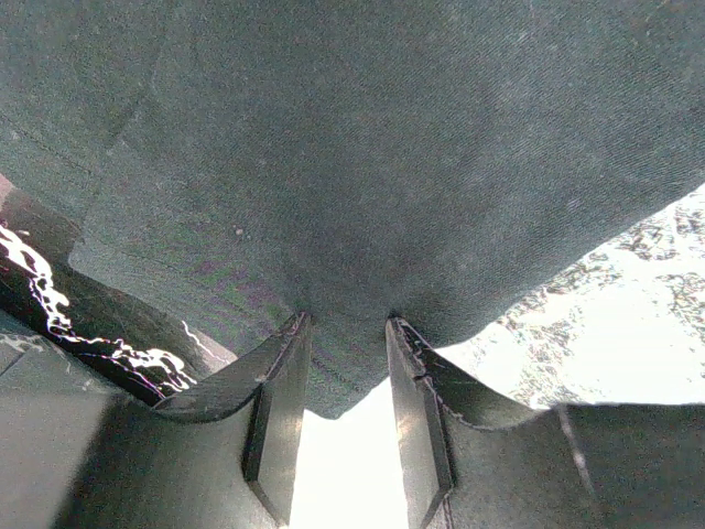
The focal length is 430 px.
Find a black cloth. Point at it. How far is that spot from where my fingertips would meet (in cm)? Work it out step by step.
Where the fingertips would meet: pixel (348, 324), depth ≈ 14.9 cm
Black cloth: pixel (354, 162), depth ≈ 12.0 cm
Ahead = object depth - fingertip depth = 12.0 - 14.9 = -2.9 cm
Right of the fingertips ≈ 0.2 cm
Down from the fingertips ≈ -4.9 cm
Straight-line distance = sqrt(ahead^2 + right^2 + down^2) = sqrt((-2.9)^2 + 0.2^2 + (-4.9)^2) = 5.7 cm
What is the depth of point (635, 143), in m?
0.102
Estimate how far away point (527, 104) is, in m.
0.103
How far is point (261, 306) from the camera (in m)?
0.159
